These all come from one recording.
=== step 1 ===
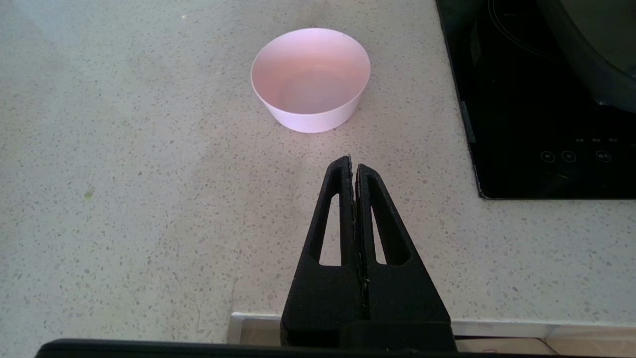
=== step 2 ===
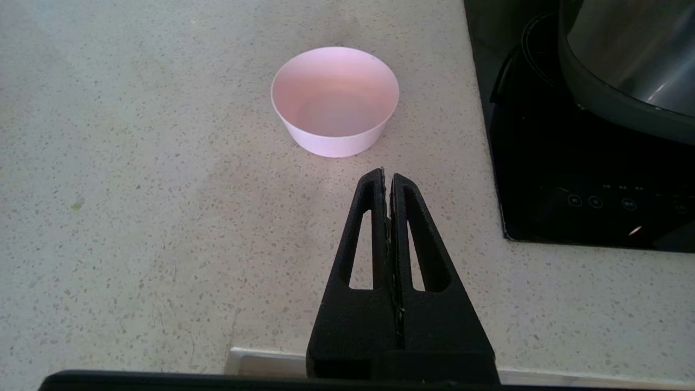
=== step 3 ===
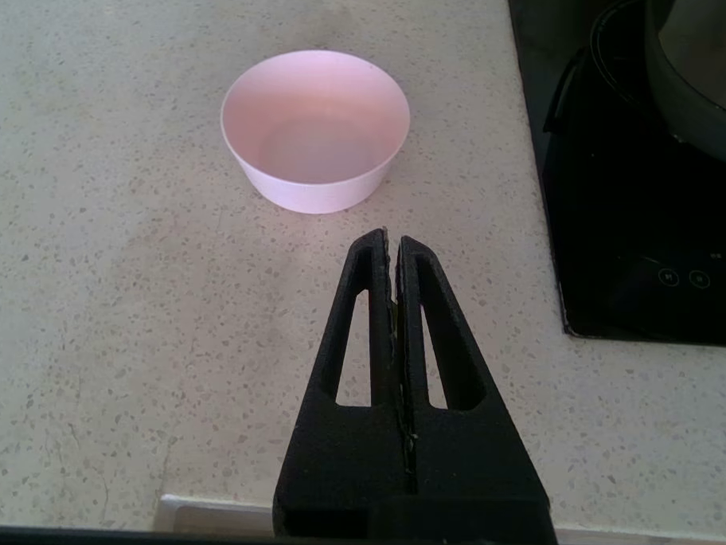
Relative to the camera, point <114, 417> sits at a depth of 27.9 cm.
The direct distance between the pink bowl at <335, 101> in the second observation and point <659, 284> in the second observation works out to 34.2 cm.
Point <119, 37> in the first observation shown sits 46.4 cm from the camera.
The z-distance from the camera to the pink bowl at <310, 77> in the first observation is 38.0 cm.
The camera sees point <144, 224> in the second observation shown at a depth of 31.9 cm.
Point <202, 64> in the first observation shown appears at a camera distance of 42.0 cm.
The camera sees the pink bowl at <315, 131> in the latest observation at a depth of 38.4 cm.
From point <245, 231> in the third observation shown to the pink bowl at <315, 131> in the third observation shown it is 9.7 cm.
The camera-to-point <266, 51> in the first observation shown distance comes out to 35.4 cm.
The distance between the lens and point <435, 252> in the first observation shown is 28.3 cm.
